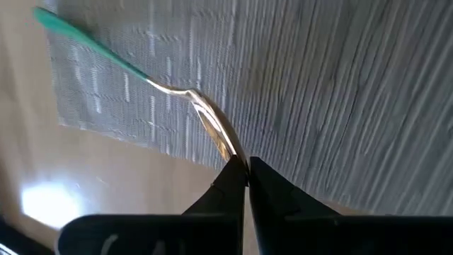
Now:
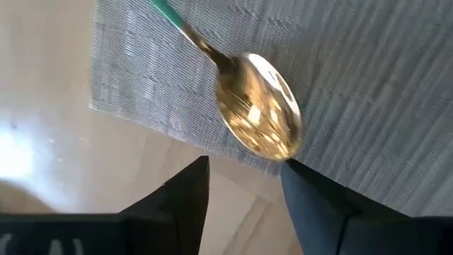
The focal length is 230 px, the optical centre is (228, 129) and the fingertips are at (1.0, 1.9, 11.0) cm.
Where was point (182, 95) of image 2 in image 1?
[120, 105]
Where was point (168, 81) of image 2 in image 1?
[108, 96]
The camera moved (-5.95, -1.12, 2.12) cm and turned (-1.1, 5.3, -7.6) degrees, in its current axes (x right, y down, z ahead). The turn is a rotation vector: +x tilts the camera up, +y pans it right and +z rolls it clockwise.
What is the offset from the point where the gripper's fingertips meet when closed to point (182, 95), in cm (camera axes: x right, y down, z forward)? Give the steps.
Same point in image 1: (120, 105)
Lens distortion: small
Corrected for the turn = (120, 105) rotated by (1.1, -5.3, 7.6) degrees = (97, 83)
Disparity in x = 97 - 182 = -85 px
Pixels from centre = 97 - 228 = -131 px
Depth = (focal length * move right - pixels from centre * move ahead) / disparity = (230 * (-5.95) - (-131) * 2.12) / (-85) = (-1368.5 - (-277.72)) / (-85) = -1090.78 / (-85) = 12.8 cm
Right of the camera = (x - centre x) * depth / focal length = (182 - 228) * 12.8 / 230 = -2.6 cm
Down from the camera = (y - centre y) * depth / focal length = (95 - 129) * 12.8 / 230 = -1.9 cm
Offset = (right, down, depth) - fingertips = (-2.6, -1.9, 12.8) - (1.0, 1.9, 11.0) = (-3.6, -3.8, 1.8) cm
Between the fingers? no
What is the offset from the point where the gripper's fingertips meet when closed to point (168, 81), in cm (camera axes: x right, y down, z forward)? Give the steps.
Same point in image 1: (108, 96)
Lens distortion: small
Corrected for the turn = (108, 96) rotated by (1.1, -5.3, 7.6) degrees = (85, 72)
Disparity in x = 85 - 168 = -83 px
Pixels from centre = 85 - 228 = -143 px
Depth = (focal length * move right - pixels from centre * move ahead) / disparity = (230 * (-5.95) - (-143) * 2.12) / (-83) = (-1368.5 - (-303.16)) / (-83) = -1065.34 / (-83) = 12.8 cm
Right of the camera = (x - centre x) * depth / focal length = (168 - 228) * 12.8 / 230 = -3.3 cm
Down from the camera = (y - centre y) * depth / focal length = (81 - 129) * 12.8 / 230 = -2.7 cm
Offset = (right, down, depth) - fingertips = (-3.3, -2.7, 12.8) - (1.0, 1.9, 11.0) = (-4.3, -4.6, 1.8) cm
Between the fingers? no
